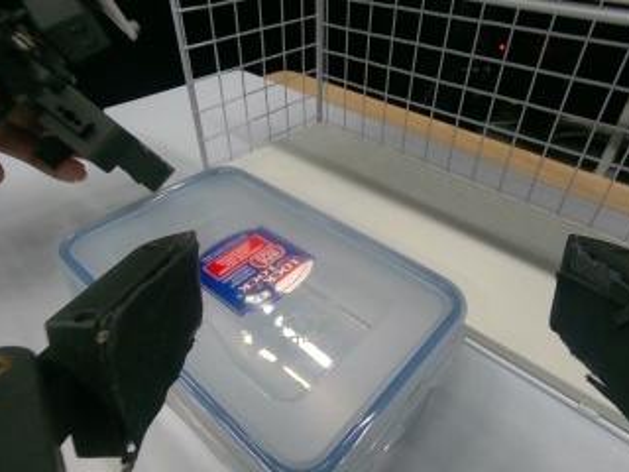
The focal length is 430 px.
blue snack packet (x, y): Not found.
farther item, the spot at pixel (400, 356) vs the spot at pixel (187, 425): The spot at pixel (187, 425).
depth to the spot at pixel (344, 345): 0.179 m.
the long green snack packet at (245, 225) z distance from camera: Not in the image.
